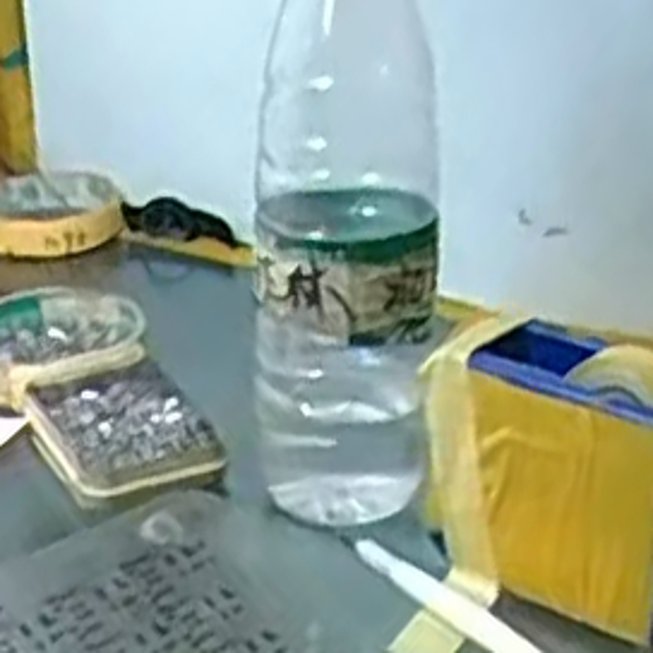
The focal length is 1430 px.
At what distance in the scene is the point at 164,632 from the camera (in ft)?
1.06

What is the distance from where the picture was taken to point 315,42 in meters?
0.48

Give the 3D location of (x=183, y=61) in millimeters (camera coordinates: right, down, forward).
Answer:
(-78, -144, 783)

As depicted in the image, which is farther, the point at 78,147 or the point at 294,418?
the point at 78,147

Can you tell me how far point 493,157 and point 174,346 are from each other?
0.710ft

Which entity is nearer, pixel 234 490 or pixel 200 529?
pixel 200 529

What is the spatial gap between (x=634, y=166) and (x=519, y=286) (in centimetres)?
15.4

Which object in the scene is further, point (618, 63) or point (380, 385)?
point (618, 63)

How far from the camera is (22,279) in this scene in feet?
2.67

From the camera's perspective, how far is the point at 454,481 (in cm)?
49.5

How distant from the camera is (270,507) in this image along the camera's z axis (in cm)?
55.9

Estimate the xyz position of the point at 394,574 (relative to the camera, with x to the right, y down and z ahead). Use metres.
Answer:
(0.024, 0.088, 0.501)

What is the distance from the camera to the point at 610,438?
0.45 metres

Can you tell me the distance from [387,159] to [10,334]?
0.24 m

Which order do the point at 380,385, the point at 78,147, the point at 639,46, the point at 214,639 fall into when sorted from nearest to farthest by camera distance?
the point at 214,639
the point at 380,385
the point at 639,46
the point at 78,147

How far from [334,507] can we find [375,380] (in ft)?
0.18

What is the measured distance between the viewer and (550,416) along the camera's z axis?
0.46 metres

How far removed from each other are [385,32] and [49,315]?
27.6 cm

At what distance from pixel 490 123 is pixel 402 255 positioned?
353 mm

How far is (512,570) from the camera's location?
49.2 centimetres

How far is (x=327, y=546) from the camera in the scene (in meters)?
0.55

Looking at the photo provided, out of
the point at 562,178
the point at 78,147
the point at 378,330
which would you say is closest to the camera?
the point at 378,330

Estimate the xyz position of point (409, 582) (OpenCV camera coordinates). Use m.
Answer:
(0.029, 0.089, 0.494)
